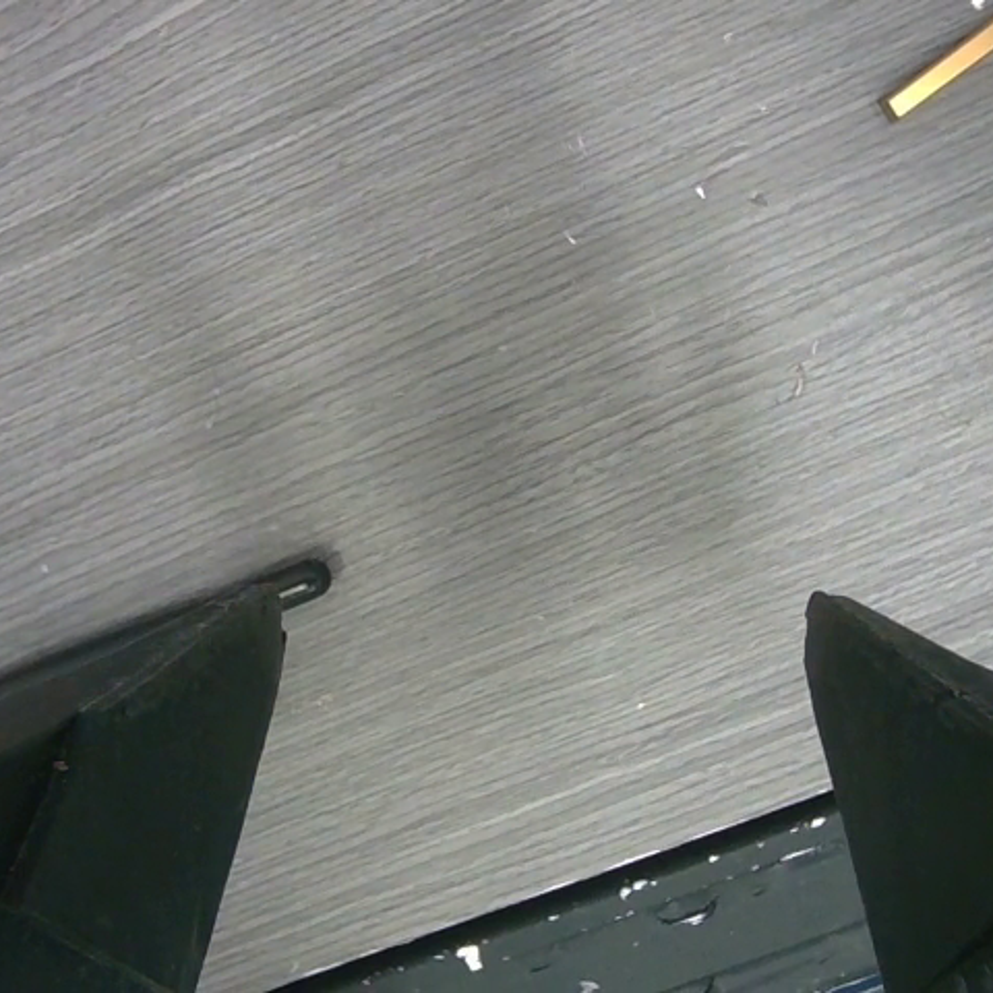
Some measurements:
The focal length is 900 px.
Camera view: the gold pencil at <985, 42> left or right of the gripper?
Right
Going 30 cm along the direction the fingers point: short of the gold pencil at <985, 42> still?
No
